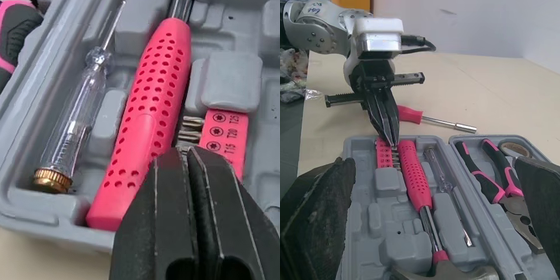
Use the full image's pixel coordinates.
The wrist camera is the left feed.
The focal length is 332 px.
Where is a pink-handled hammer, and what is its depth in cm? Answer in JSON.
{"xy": [143, 122], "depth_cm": 11.9}
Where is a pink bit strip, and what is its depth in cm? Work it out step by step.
Pixel: (226, 139)
Edges: (198, 141), (245, 146)
Apparent size = √((245 - 198)² + (146 - 141)²) = 47 px
True size ≈ 1.6 cm
Distance from the camera = focal length · true size / apparent size = 332 · 1.6 / 47 = 11.3 cm
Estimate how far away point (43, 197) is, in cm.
10.7
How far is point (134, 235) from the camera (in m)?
0.06
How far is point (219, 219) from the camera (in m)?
0.06
